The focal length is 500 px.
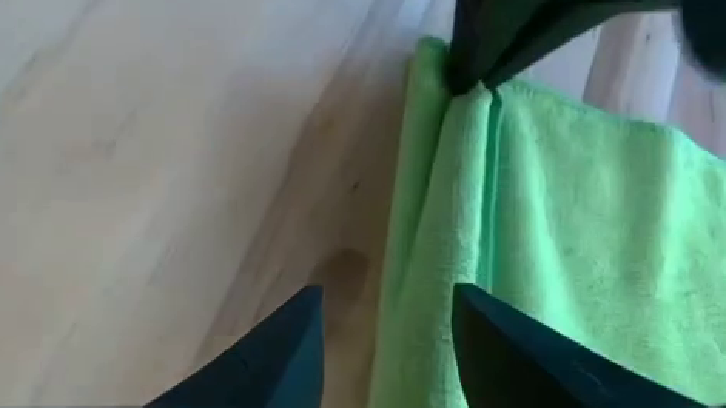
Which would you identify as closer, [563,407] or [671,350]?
[563,407]

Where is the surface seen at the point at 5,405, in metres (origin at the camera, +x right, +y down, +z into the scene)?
(-0.090, 0.051, 0.119)

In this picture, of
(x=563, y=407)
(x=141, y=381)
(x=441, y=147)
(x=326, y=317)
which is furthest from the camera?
(x=441, y=147)

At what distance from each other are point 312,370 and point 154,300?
0.074m

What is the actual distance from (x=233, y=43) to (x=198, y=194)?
0.180 feet

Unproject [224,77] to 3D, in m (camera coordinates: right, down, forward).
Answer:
(-0.046, -0.042, 0.164)

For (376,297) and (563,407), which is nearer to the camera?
(563,407)

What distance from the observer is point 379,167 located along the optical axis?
17.4 cm

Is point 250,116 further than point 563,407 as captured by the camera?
Yes

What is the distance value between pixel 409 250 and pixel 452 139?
1.71 inches

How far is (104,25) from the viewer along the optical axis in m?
0.156

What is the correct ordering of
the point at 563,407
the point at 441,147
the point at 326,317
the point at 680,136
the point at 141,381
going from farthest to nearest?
the point at 680,136
the point at 441,147
the point at 326,317
the point at 141,381
the point at 563,407

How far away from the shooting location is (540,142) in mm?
201

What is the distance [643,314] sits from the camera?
0.192 metres

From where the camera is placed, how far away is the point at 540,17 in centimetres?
15.0

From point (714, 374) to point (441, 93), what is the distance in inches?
6.03

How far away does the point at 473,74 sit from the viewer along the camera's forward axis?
179 millimetres

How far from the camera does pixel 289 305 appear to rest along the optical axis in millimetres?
91

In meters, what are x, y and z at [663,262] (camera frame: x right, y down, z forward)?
(0.118, 0.023, 0.199)

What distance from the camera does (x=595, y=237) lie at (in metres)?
0.196

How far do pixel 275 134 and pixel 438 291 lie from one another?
0.240 ft

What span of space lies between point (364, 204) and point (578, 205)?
0.292 feet

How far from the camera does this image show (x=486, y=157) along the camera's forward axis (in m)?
0.187
